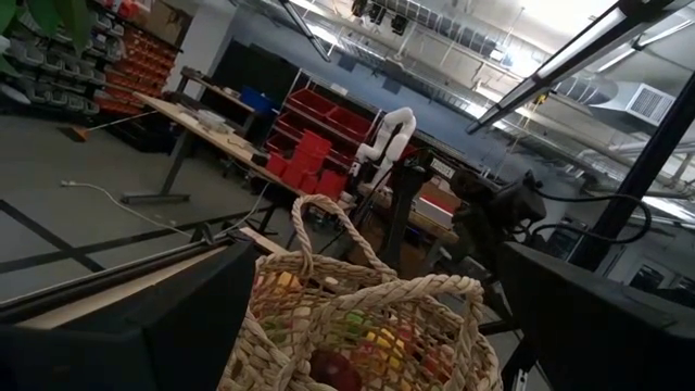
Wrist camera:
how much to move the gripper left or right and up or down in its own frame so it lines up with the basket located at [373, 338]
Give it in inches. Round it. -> The sideways and vertical offset from the gripper's axis to the basket located at [373, 338] is 1in right and 12in down.
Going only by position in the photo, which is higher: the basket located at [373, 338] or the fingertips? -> The fingertips are higher in the photo.
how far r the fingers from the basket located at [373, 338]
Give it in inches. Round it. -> The distance separating the basket located at [373, 338] from the fingertips is 17in.
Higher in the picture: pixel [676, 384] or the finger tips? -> The finger tips are higher in the picture.
